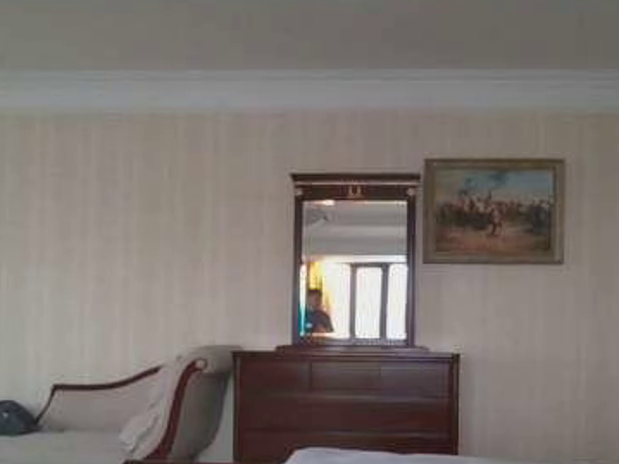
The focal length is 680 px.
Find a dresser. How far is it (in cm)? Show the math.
Location: (302, 395)
Endpoints: (235, 405), (457, 405)
Apparent span = 457 - 235 = 222 px
Actual span ≈ 114.1 cm
Distance = focal length * actual span / apparent span = 680 * 114.1 / 222 = 349.5 cm
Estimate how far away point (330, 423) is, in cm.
347.6
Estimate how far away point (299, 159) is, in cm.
396.4
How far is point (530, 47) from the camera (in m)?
3.550
